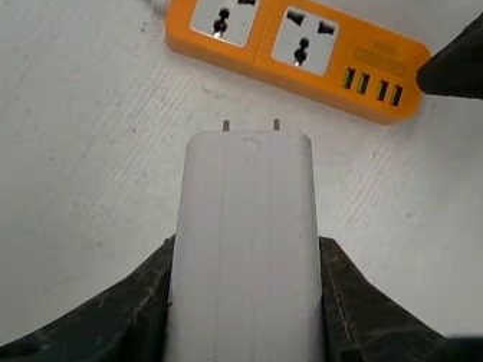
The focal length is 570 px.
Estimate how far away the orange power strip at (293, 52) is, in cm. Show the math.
Physical size ≈ 5.3 cm
Edge pixels: (282, 87), (312, 1)
Size in the image = √((312 − 282)² + (87 − 1)²) = 91 px
Depth = focal length × physical size ÷ size in the image = 570 × 5.3 ÷ 91 = 33.2 cm
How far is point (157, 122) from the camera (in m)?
0.348
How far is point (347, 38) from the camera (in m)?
0.336
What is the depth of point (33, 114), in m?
0.336
